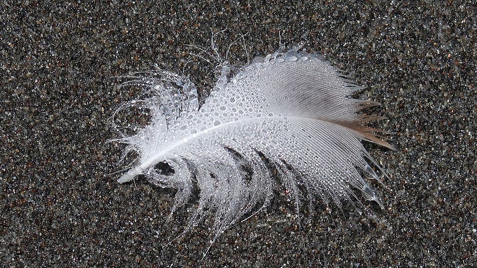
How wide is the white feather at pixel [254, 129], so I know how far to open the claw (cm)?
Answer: The white feather at pixel [254, 129] has a width of 2.8 cm.
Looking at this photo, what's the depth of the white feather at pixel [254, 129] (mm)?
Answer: Relative to the camera, the white feather at pixel [254, 129] sits at a depth of 85 mm.
